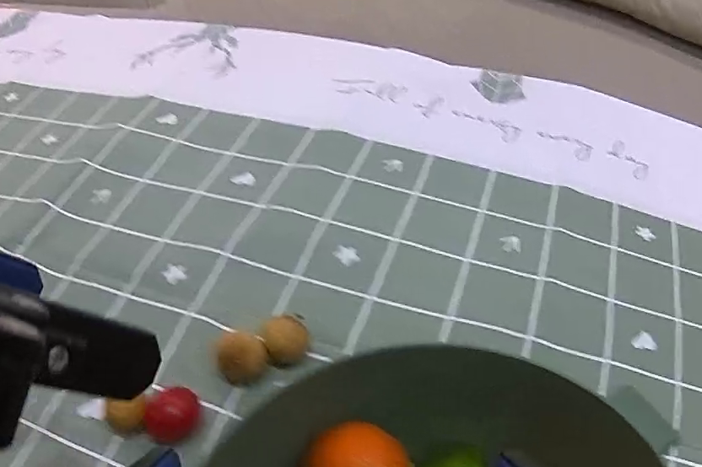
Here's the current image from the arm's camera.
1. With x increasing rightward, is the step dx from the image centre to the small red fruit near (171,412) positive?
No
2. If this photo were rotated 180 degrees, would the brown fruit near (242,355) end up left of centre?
No
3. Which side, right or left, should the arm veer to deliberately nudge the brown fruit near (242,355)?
Left
